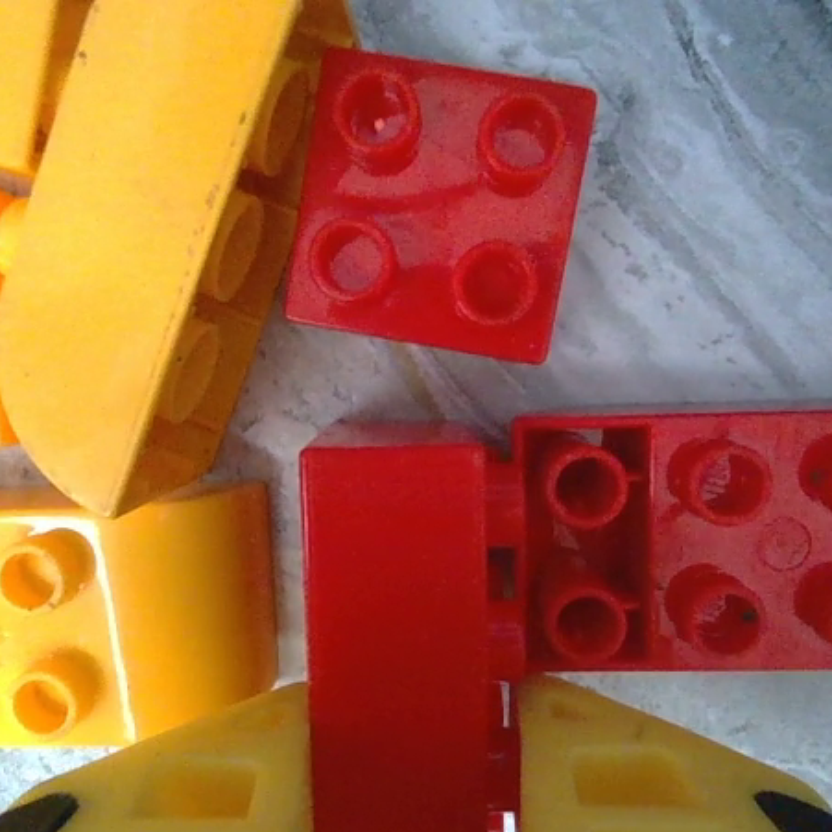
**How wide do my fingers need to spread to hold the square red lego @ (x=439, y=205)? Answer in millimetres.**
Approx. 31 mm.

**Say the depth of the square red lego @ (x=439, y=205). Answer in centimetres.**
Approx. 8 cm.

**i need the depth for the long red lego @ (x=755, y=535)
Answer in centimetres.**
Approx. 9 cm.

